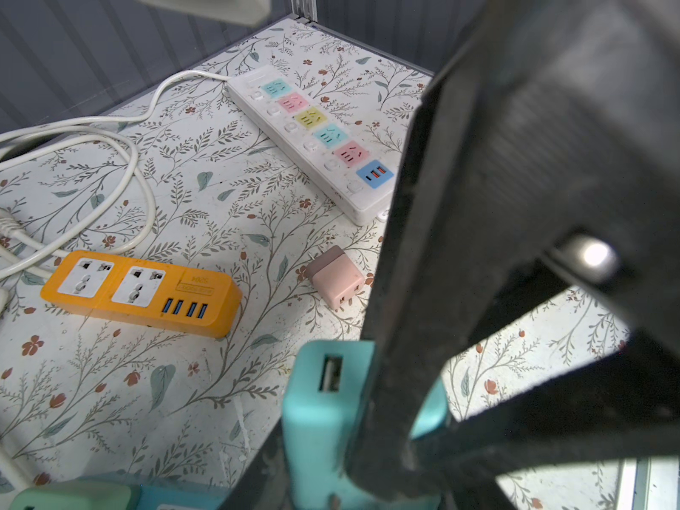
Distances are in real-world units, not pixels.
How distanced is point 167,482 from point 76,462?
7.8 cm

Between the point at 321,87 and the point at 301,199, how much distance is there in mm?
228

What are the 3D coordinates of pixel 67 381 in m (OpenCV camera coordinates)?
(-0.230, 0.101, 0.265)

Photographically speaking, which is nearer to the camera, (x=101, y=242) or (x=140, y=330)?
(x=140, y=330)

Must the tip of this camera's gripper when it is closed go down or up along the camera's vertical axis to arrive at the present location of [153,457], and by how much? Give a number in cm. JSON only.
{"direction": "down", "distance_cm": 9.5}

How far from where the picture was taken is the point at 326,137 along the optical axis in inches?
14.56

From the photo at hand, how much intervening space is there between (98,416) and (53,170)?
309 mm

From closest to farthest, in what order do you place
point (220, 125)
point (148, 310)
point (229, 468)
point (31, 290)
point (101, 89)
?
point (229, 468)
point (148, 310)
point (31, 290)
point (220, 125)
point (101, 89)

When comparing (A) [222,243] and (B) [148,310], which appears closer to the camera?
(B) [148,310]

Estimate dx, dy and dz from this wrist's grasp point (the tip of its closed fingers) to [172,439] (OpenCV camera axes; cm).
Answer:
(-13.9, 8.6, 14.6)

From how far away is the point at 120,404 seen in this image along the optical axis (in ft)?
0.83

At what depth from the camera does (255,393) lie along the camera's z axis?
0.831ft

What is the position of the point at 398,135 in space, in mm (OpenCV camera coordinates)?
(87, -164, 415)

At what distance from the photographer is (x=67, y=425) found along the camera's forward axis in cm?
24.8

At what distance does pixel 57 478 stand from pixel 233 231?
0.23m

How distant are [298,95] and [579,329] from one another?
43.4 cm

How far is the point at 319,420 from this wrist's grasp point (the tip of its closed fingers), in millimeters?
34

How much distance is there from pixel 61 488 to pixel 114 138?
386 millimetres

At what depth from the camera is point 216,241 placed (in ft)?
1.09

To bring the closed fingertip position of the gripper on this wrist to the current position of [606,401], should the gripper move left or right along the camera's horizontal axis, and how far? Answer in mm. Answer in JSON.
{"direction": "right", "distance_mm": 37}

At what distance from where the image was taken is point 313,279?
278mm

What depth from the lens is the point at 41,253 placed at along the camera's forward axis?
30.6 cm

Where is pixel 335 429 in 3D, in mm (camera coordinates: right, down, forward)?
(-1, 37, 66)

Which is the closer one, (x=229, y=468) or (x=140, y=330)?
(x=229, y=468)

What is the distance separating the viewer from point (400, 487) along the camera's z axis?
0.06m

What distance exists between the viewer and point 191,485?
214 millimetres

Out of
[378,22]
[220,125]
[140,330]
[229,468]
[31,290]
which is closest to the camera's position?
[229,468]
